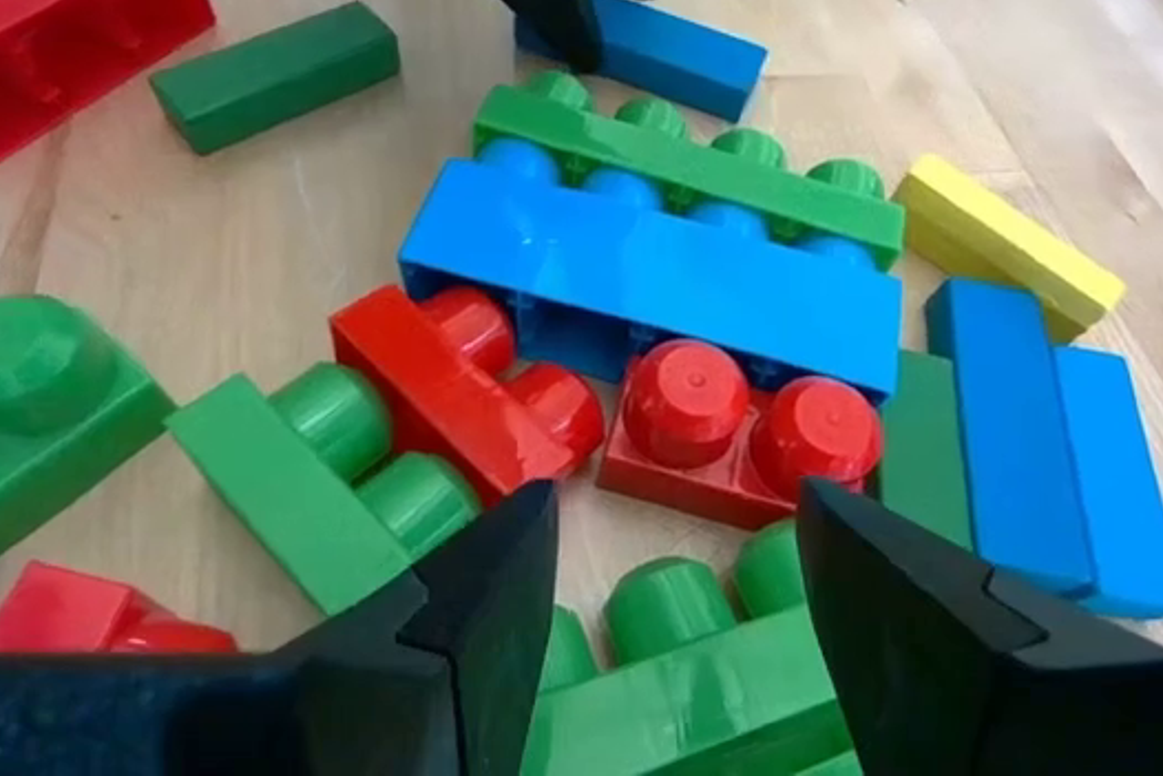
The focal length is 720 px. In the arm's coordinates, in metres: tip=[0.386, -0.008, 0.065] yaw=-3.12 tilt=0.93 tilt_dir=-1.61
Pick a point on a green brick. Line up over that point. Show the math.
Green brick: at (675, 644)
Spot straight below the gripper: (646, 598)
Error right in the image ≈ 0.006 m
Error up in the image ≈ -0.010 m
Image right, in the arm's axes = (cos(yaw), sin(yaw)) = (cos(-3.12), sin(-3.12)) = (-1.000, -0.022)
Image up, in the arm's axes = (-sin(yaw), cos(yaw)) = (0.022, -1.000)
Move = error right · image right + error up · image up = 0.006 · (-1.000, -0.022) + (-0.010) · (0.022, -1.000) = (-0.006, 0.010) m
New position = tip + move = (0.386, -0.008) + (-0.006, 0.010) = (0.380, 0.002) m
Distance to move = √((-0.006)² + 0.010²) = 0.012 m
Lined up before the move (within 0.02 m)? 0.012 < 0.02, so yes
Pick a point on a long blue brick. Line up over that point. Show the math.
Long blue brick: at (651, 281)
Spot straight below the gripper: (646, 598)
Error right in the image ≈ 0.003 m
Error up in the image ≈ 0.076 m
Image right, in the arm's axes = (cos(yaw), sin(yaw)) = (cos(-3.12), sin(-3.12)) = (-1.000, -0.022)
Image up, in the arm's axes = (-sin(yaw), cos(yaw)) = (0.022, -1.000)
Move = error right · image right + error up · image up = 0.003 · (-1.000, -0.022) + 0.076 · (0.022, -1.000) = (-0.001, -0.076) m
New position = tip + move = (0.386, -0.008) + (-0.001, -0.076) = (0.385, -0.084) m
Distance to move = √((-0.001)² + (-0.076)²) = 0.076 m
Lined up before the move (within 0.02 m)? 0.076 ≥ 0.02, so no
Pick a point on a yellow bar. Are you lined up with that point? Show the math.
Yellow bar: at (1004, 244)
Spot straight below the gripper: (646, 598)
Error right in the image ≈ 0.113 m
Error up in the image ≈ 0.110 m
Image right, in the arm's axes = (cos(yaw), sin(yaw)) = (cos(-3.12), sin(-3.12)) = (-1.000, -0.022)
Image up, in the arm's axes = (-sin(yaw), cos(yaw)) = (0.022, -1.000)
Move = error right · image right + error up · image up = 0.113 · (-1.000, -0.022) + 0.110 · (0.022, -1.000) = (-0.111, -0.112) m
New position = tip + move = (0.386, -0.008) + (-0.111, -0.112) = (0.275, -0.120) m
Distance to move = √((-0.111)² + (-0.112)²) = 0.158 m
Lined up (within 0.02 m)? 0.158 ≥ 0.02, so no
